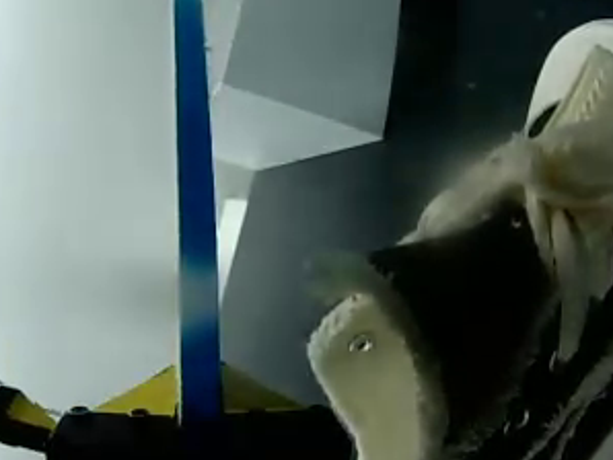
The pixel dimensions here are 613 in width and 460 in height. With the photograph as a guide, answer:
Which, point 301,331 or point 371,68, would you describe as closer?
point 371,68

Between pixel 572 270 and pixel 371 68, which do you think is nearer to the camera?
pixel 572 270

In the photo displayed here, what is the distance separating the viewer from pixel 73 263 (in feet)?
4.547

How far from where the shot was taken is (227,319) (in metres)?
0.672

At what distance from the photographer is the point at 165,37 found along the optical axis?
1417 mm

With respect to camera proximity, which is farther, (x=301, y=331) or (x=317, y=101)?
(x=301, y=331)

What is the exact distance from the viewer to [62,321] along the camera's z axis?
1384mm

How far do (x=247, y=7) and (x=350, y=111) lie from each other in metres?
0.117

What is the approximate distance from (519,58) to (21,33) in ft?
5.417

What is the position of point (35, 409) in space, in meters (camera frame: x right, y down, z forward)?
(-0.127, 0.092, 0.170)

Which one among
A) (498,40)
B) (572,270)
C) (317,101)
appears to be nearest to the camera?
(572,270)

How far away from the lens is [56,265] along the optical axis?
136.3cm

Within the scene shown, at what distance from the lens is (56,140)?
1324 millimetres

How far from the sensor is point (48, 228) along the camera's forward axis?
134.3 centimetres

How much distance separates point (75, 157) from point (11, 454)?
1.262m

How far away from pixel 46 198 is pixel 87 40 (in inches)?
23.87

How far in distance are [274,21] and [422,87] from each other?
0.411 feet

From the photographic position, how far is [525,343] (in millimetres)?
92

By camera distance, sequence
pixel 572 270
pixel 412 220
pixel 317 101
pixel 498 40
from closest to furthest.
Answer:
pixel 572 270, pixel 498 40, pixel 412 220, pixel 317 101

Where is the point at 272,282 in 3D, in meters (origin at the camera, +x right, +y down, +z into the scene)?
(-0.040, 0.063, 0.524)

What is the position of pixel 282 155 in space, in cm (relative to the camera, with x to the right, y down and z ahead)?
(-2.7, -8.9, 51.3)

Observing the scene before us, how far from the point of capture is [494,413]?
3.46 inches

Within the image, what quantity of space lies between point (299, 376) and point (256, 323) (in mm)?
161
